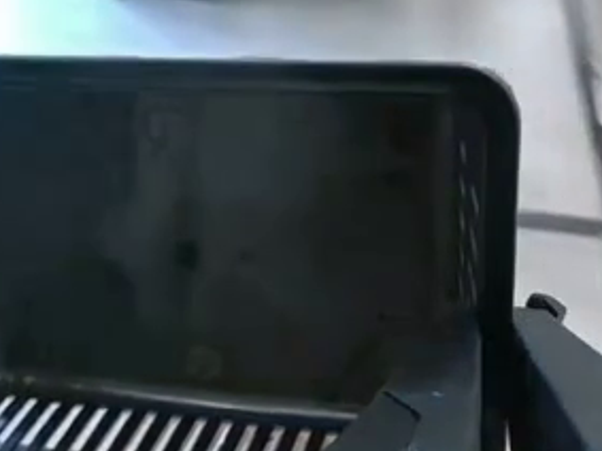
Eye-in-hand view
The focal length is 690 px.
**Q: distance between pixel (x=366, y=428) and pixel (x=573, y=84)? [feet] Answer in JSON.**
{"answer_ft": 8.2}

**Find the difference in distance from the camera, pixel (x=32, y=9) versus pixel (x=545, y=120). [feet] Answer in JSON.**
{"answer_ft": 1.3}

**How far is pixel (x=571, y=437) from me, looking through this camera? [feet] Answer in JSON.**
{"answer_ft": 0.2}

**Estimate depth: pixel (x=230, y=15). [feet] Answer in JSON.**
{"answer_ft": 8.5}

**What depth does the camera see pixel (x=573, y=84) at? [feet] Answer in JSON.**
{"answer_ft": 7.6}

